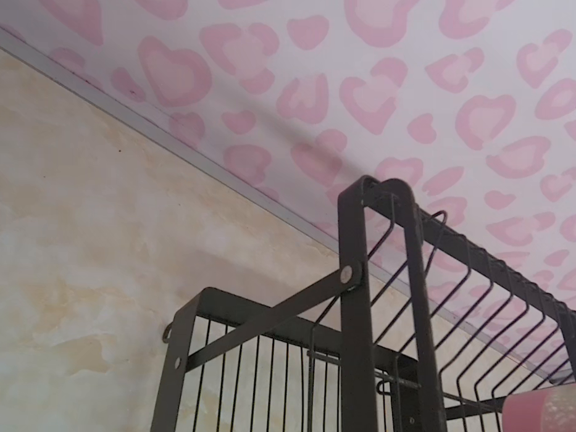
What's the range from the camera to the spot at <192, 261>?
Answer:
0.425 m
What's the range from the camera to the spot at <13, 0>?
Answer:
0.421 m
What's the range from the camera to the spot at <376, 128>?
Answer:
0.460 m
